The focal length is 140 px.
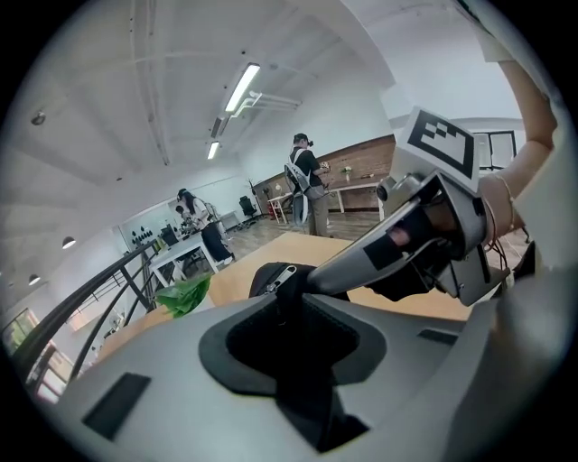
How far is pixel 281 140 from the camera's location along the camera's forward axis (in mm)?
3322

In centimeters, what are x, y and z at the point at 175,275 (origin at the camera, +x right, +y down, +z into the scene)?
(-236.9, 96.8, 226.7)

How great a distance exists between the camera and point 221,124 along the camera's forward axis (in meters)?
2.36

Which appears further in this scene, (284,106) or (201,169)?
(201,169)

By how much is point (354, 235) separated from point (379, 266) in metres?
2.28

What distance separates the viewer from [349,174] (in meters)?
2.64

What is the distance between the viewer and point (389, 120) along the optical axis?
1436mm

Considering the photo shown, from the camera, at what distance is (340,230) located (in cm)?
241.1

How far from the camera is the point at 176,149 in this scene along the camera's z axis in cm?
323.2

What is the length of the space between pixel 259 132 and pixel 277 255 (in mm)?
4496

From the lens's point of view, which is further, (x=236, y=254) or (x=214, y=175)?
(x=214, y=175)

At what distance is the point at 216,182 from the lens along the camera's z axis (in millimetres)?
4848

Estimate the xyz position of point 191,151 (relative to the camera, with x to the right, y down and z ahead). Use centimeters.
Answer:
(-344.4, -274.4, 376.0)

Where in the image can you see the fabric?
(297, 360)

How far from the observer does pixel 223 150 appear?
447.8 centimetres

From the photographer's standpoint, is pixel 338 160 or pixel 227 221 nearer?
pixel 338 160

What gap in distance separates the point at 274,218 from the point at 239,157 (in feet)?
9.92

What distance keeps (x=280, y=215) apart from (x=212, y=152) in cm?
299.3
